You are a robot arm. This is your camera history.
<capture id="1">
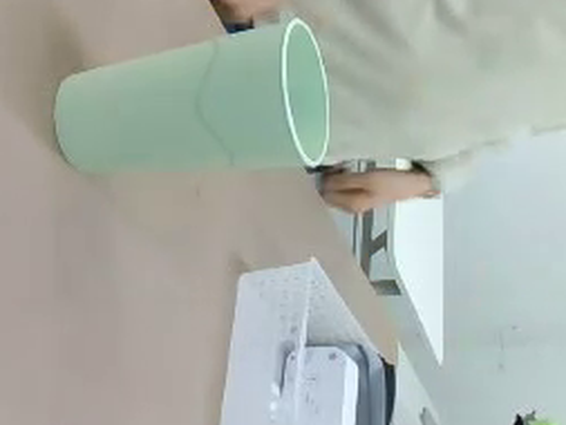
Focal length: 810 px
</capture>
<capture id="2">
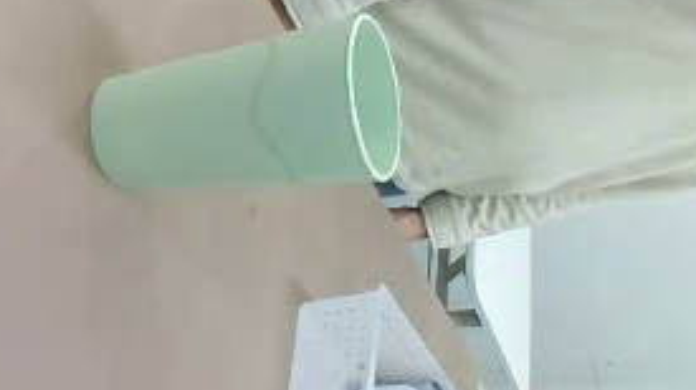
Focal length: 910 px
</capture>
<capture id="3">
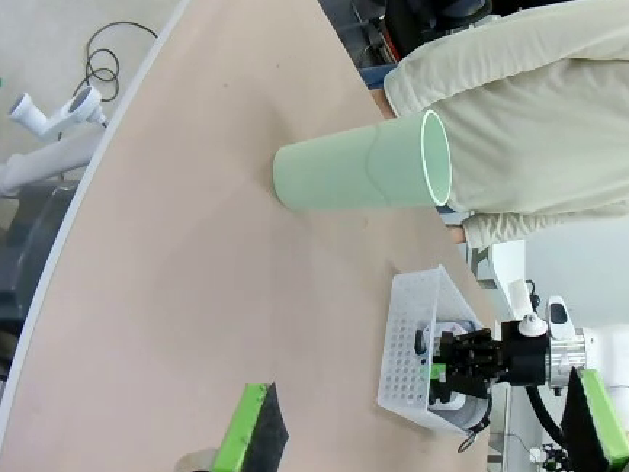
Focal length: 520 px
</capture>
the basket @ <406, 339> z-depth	27.9 inches
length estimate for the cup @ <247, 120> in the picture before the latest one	6.8 inches
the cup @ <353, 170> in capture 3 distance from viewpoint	18.1 inches
